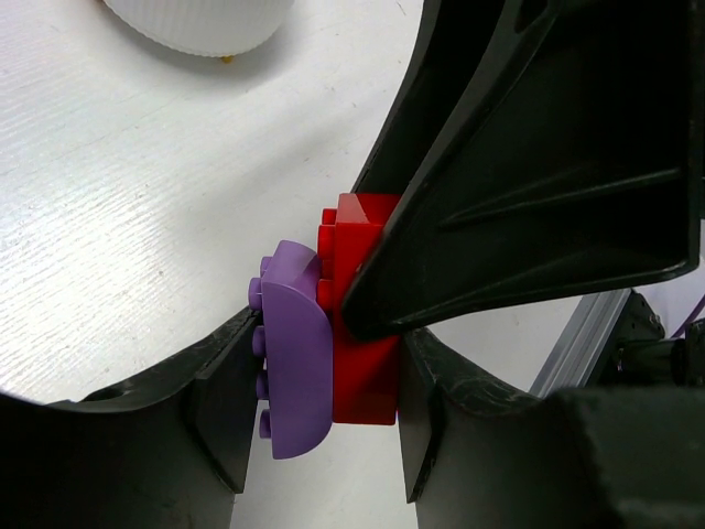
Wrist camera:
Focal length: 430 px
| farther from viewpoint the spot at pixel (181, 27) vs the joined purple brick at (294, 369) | spot at pixel (181, 27) |
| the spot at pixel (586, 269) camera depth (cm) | 10.2 |
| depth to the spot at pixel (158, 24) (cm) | 26.6 |
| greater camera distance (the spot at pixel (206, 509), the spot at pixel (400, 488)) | spot at pixel (400, 488) |
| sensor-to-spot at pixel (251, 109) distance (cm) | 33.0 |
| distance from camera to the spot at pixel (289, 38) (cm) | 36.1 |
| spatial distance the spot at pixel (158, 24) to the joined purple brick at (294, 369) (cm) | 25.1 |
